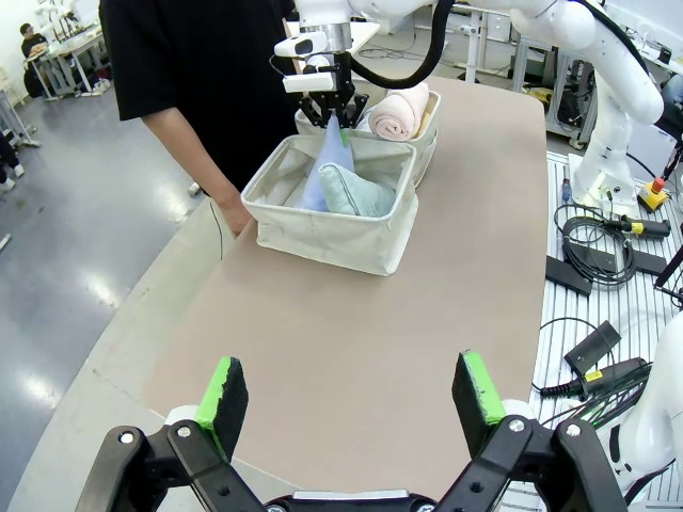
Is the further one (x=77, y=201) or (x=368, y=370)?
(x=77, y=201)

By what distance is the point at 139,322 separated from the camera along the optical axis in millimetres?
1730

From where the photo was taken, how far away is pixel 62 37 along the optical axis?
3.271 meters

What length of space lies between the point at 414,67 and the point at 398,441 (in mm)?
3615

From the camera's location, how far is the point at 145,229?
2.177 m

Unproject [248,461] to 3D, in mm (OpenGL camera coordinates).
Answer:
(-135, -295, -505)

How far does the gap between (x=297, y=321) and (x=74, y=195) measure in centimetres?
285.1

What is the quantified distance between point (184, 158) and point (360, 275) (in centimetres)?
46.0

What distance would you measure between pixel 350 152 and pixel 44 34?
17.051 feet

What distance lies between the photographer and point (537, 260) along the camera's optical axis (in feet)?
2.210

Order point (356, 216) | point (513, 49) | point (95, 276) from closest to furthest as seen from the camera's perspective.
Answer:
point (356, 216)
point (95, 276)
point (513, 49)

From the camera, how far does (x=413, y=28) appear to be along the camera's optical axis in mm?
4111

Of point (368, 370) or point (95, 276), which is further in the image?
point (95, 276)

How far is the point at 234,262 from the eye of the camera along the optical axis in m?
0.730

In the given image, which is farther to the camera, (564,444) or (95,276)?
(95,276)

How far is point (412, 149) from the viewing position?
0.695m

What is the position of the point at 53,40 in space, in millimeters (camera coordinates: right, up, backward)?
(-3587, 2769, -3271)

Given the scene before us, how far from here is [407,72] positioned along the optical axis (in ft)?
10.840

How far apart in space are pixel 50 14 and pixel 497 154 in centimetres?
521.1

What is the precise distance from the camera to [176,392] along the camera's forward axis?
0.577 m

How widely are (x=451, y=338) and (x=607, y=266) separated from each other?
1.743ft

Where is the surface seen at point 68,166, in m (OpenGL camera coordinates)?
(-2.447, 0.847, -2.809)

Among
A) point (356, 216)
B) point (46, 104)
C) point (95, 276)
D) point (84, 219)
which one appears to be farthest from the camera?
point (46, 104)
